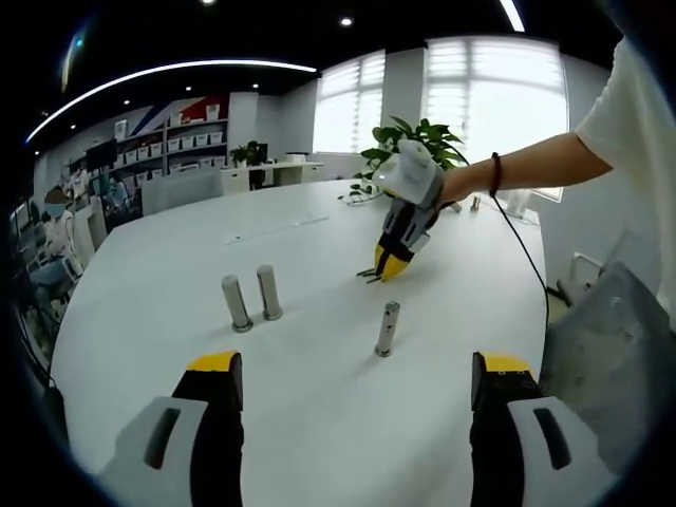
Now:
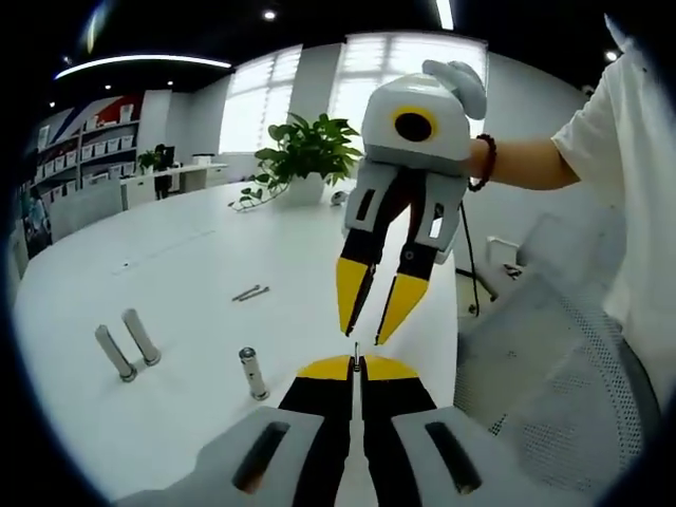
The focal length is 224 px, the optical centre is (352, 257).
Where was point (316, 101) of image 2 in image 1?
[408, 106]
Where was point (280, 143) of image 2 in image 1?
[385, 144]
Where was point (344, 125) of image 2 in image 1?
[445, 130]
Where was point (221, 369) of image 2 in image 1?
[346, 329]
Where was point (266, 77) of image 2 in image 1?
[354, 81]
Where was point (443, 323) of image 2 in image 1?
[533, 317]
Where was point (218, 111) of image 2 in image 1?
[308, 113]
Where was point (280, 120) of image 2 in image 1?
[375, 123]
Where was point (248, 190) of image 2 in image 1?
[357, 186]
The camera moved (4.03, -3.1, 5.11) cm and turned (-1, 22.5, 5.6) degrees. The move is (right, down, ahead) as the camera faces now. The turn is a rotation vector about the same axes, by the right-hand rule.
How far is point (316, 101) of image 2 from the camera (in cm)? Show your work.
Same point in image 1: (408, 106)
Lens distortion: too large to triangulate
Estimated depth ≈ 225.4 cm
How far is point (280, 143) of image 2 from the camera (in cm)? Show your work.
Same point in image 1: (385, 144)
Lens distortion: too large to triangulate
Estimated depth ≈ 75.4 cm
